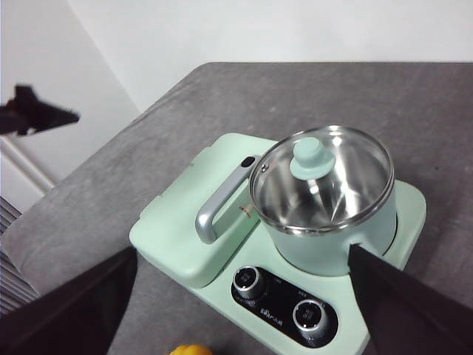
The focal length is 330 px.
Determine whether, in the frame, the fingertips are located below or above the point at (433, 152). In the frame, the fingertips are below the point at (433, 152).
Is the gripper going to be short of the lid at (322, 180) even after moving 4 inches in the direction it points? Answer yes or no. yes
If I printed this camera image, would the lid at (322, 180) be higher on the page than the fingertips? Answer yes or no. Yes.
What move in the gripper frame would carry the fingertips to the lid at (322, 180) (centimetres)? The gripper should go 8.4 centimetres to the right, 5.9 centimetres down and 22.2 centimetres forward.
